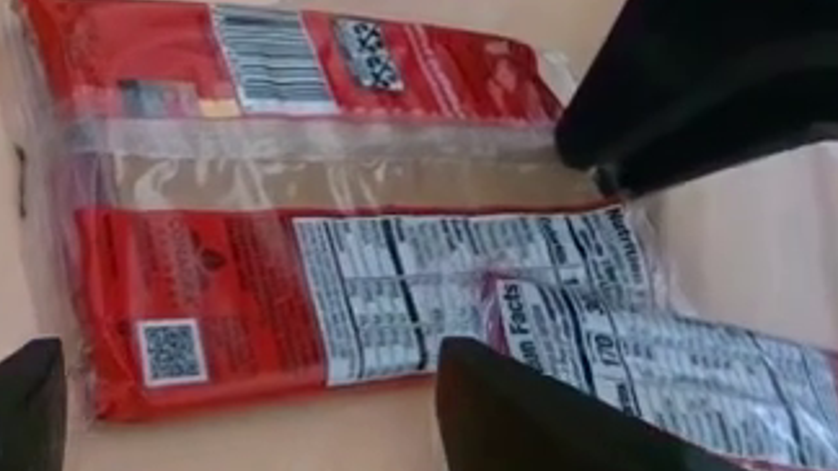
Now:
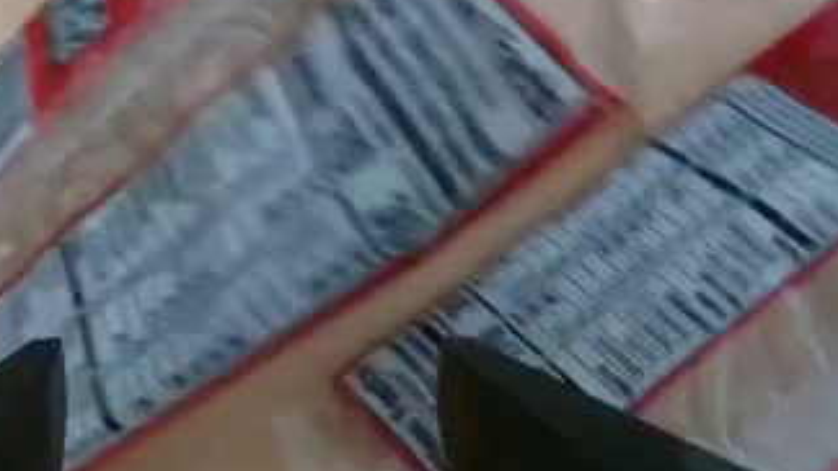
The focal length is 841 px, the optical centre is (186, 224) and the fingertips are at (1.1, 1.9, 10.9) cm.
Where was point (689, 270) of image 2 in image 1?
[737, 413]
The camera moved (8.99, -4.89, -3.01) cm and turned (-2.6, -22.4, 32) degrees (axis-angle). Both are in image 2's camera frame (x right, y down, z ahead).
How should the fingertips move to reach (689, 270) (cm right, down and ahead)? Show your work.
Match in image 1: (737, 413)
Lens distortion: small
With the camera's turn undone = (737, 413) rotated by (2.6, 22.4, -32) degrees = (1417, -140)
Shift in x = 1417 - 689 = 728 px
Pixels from centre = 1417 - 186 = 1231 px
Depth = (focal length × move right - pixels from centre × move ahead) / shift = (841 × 8.99 - 1231 × (-3.01)) / 728 = (7560.59 - (-3705.31)) / 728 = 11265.9 / 728 = 15.5 cm
Right of the camera = (x - centre x) × depth / focal length = (689 - 186) × 15.5 / 841 = 9.3 cm
Down from the camera = (y - centre y) × depth / focal length = (270 - 224) × 15.5 / 841 = 0.8 cm
Offset = (right, down, depth) - fingertips = (9.3, 0.8, 15.5) - (1.1, 1.9, 10.9) = (8.2, -1.1, 4.6) cm
Would closing now pinch that exact spot? no
